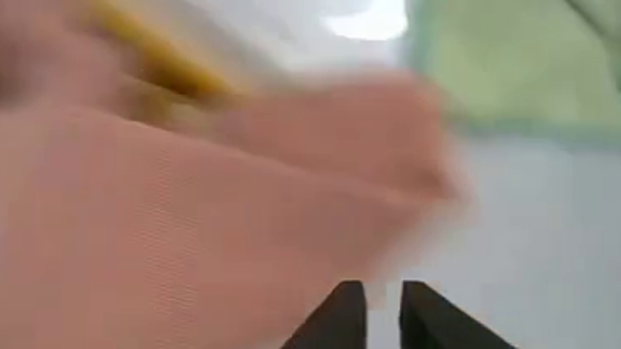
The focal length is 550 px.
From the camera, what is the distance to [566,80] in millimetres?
364

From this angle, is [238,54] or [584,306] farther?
[584,306]

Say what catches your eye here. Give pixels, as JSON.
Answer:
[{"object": "peach-pink towel", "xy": [132, 245]}]

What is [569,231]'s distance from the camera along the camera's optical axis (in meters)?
0.374

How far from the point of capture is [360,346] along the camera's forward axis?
3.07 inches

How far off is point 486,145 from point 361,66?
3.89 inches

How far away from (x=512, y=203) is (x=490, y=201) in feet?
0.055

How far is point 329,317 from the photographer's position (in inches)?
3.32

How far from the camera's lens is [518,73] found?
356 millimetres

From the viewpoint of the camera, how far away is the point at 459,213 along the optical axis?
0.355m

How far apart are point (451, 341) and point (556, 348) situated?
359 millimetres

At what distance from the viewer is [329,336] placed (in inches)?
3.01

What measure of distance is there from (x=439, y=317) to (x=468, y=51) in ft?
0.961

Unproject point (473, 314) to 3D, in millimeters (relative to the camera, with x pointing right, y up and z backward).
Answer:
(112, -96, -363)

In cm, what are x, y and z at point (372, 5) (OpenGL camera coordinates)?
(3.7, 10.1, -33.4)

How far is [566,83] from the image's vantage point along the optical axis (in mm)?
364
